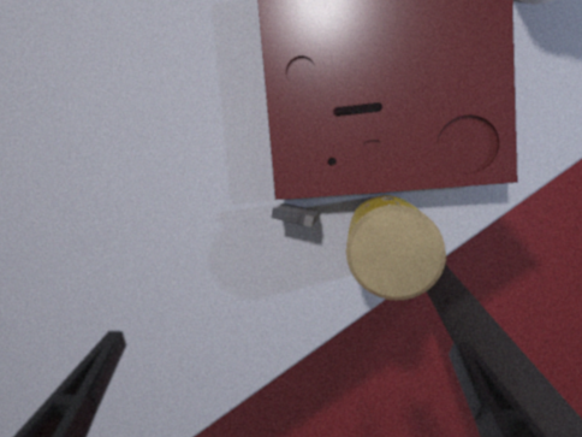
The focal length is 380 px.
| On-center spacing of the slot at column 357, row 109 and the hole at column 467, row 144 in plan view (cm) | 10.0 centimeters |
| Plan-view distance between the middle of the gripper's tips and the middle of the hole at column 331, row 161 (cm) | 5.8 centimeters |
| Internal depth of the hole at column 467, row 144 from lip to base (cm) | 0.6 centimeters |
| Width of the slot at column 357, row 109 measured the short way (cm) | 0.9 centimeters |
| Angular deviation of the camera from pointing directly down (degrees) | 13° |
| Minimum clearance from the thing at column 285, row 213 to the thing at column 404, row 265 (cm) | 3.4 centimeters |
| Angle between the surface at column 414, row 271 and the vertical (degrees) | 90° |
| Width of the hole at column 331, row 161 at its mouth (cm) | 0.9 centimeters |
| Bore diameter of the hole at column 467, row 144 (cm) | 5.2 centimeters |
